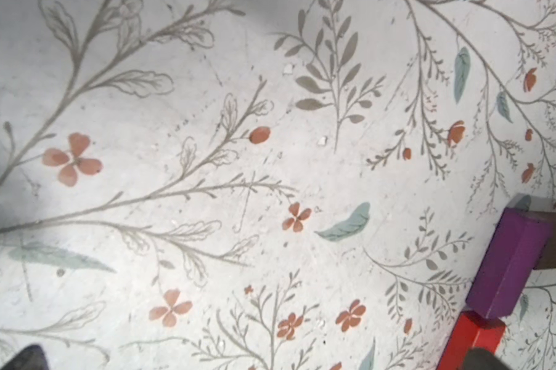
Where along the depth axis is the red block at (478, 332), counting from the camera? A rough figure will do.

24cm

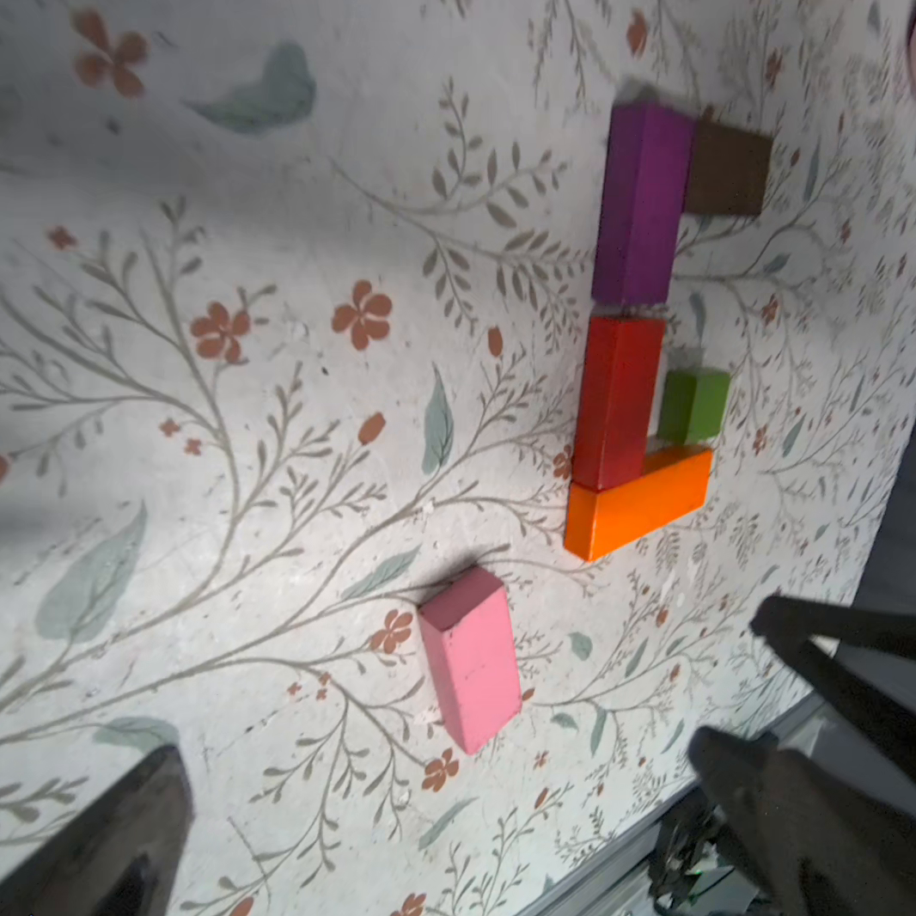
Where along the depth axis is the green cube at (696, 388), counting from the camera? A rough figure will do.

25cm

